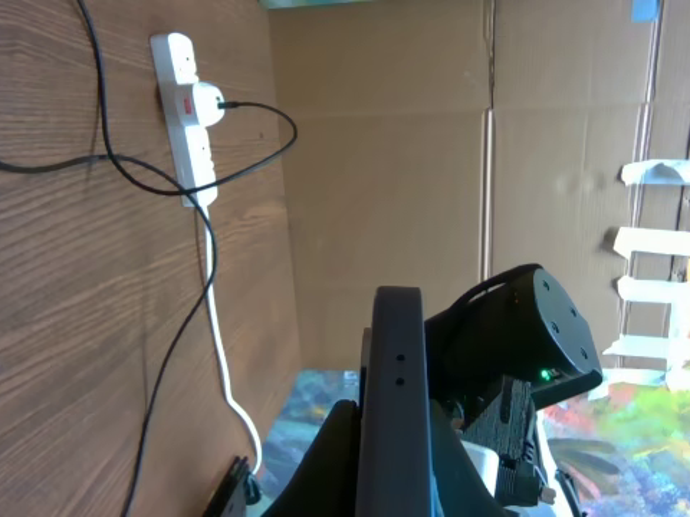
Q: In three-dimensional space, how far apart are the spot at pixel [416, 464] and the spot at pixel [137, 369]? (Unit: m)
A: 0.511
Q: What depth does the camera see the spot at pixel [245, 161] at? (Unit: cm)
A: 81.6
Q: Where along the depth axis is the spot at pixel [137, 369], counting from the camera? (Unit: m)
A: 0.515
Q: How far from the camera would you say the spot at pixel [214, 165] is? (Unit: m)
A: 0.704
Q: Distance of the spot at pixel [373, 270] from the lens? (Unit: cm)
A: 104.3
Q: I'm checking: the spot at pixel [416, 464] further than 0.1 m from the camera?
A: no
